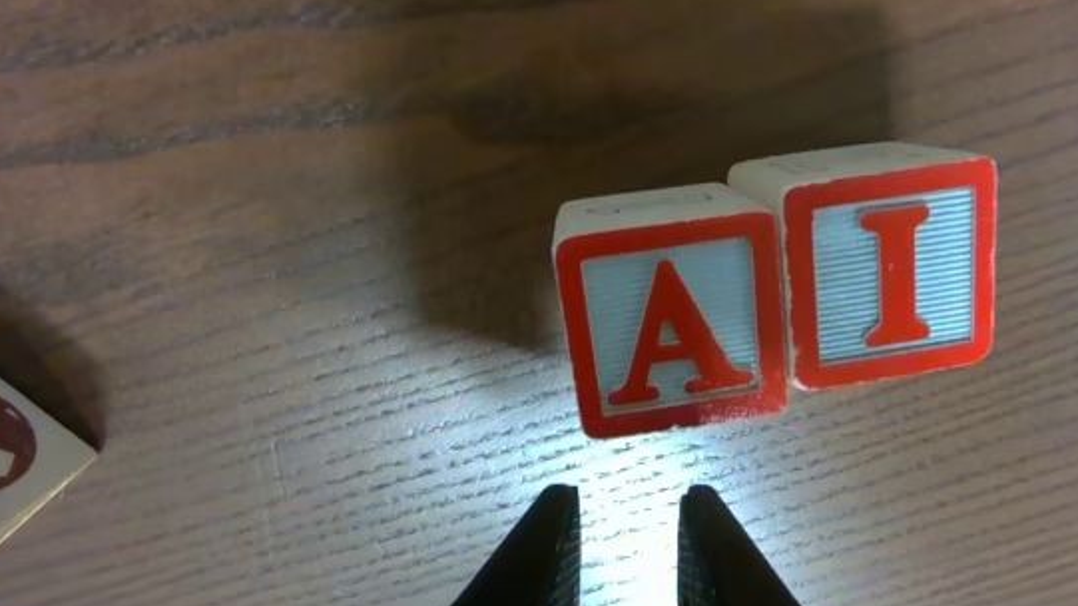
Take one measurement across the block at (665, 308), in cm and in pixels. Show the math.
True span ≈ 2.8 cm
Edges: (566, 322), (780, 293)
Span in the image = √((780 − 566)² + (322 − 293)²) = 216 px
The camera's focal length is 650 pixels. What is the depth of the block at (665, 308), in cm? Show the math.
Depth = focal length × true span ÷ span in the image = 650 × 2.8 ÷ 216 = 8.4 cm
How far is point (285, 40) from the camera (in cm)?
10.1
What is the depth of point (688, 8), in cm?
10.5
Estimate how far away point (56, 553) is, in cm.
12.1
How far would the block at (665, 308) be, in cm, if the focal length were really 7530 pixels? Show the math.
Depth = focal length × true span ÷ span in the image = 7530 × 2.8 ÷ 216 = 97.6 cm
